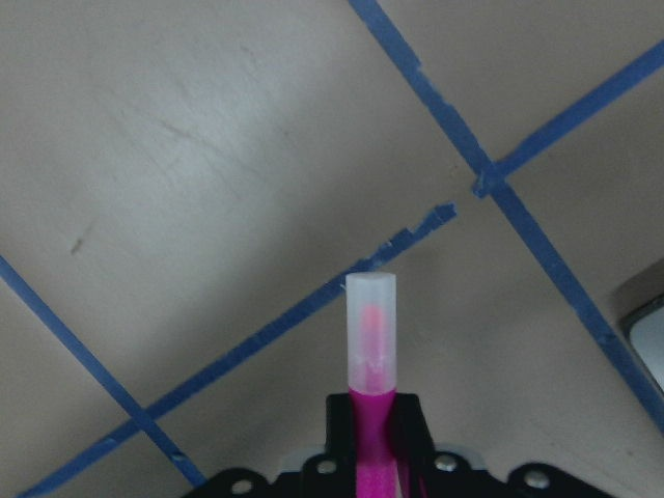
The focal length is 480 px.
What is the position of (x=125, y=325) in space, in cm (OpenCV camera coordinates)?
(-11.9, 4.2, 27.4)

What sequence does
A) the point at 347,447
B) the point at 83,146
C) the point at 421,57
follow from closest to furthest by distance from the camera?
the point at 347,447 < the point at 421,57 < the point at 83,146

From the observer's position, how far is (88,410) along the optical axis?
29.1 centimetres

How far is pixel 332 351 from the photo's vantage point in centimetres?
26.5

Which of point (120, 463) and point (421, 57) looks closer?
point (421, 57)

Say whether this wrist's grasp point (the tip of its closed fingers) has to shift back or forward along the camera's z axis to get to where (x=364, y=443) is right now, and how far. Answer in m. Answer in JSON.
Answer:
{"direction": "back", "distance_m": 0.035}

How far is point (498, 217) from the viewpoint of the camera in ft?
0.780

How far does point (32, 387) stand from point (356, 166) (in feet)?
0.775

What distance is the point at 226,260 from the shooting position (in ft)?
0.846

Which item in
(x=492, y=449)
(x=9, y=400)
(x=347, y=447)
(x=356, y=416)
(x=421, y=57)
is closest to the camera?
(x=347, y=447)

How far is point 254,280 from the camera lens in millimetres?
259

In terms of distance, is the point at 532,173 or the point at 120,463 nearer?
the point at 532,173

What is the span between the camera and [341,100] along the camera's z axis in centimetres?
23.1

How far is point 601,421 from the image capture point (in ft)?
0.850

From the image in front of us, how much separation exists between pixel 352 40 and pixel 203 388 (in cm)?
20.4

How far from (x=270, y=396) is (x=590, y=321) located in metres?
0.177

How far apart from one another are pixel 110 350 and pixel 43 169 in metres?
0.106

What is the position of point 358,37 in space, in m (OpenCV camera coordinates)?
(0.011, -0.099, 0.223)

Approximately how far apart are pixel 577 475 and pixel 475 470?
8.06 inches

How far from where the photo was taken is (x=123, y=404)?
0.287m

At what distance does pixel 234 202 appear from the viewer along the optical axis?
24.9 cm

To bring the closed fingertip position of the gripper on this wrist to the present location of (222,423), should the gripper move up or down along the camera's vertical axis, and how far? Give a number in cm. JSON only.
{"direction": "down", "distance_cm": 4.4}

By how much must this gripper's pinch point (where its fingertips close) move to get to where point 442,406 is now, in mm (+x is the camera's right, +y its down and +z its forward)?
(47, 28, 106)

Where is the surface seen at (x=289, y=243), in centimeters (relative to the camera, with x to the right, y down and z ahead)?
(-2.3, -0.4, 25.2)

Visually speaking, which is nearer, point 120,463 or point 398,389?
point 398,389

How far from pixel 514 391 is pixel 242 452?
161 mm

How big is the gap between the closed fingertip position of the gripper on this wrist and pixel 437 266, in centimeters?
10.8
